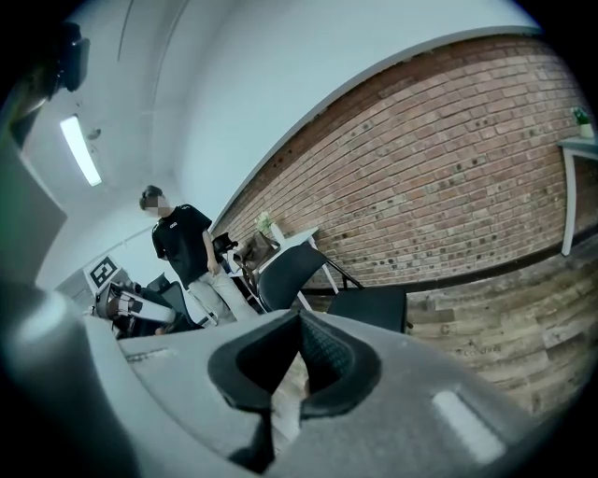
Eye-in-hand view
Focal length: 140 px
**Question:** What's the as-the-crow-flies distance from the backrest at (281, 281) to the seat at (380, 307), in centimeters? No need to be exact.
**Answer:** Roughly 45 cm.

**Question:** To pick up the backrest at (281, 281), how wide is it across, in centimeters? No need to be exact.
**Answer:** Around 18 cm across.

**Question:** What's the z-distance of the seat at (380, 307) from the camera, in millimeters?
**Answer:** Depth: 536 mm.

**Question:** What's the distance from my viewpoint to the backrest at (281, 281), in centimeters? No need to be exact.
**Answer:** I'd say 59 cm.

